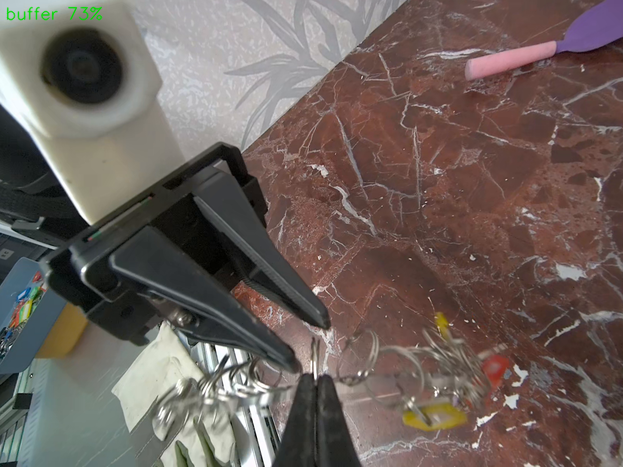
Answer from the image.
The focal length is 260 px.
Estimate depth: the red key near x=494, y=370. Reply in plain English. It's roughly 9 inches from the lens.
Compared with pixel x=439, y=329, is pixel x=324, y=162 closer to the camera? no
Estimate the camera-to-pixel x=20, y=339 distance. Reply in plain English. Around 18 inches.
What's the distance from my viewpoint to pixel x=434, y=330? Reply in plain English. It's about 11 inches away.
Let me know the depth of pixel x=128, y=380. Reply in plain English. I'd say 17 inches.
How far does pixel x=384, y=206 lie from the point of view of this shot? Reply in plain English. That's 14 inches.
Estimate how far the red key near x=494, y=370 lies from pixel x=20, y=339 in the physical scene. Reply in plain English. I'd say 29 inches.
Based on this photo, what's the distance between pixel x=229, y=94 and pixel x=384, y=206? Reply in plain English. Estimated: 18 inches.
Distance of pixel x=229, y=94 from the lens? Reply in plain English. Maybe 24 inches.
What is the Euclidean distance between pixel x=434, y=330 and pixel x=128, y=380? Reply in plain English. It comes to 18 inches.
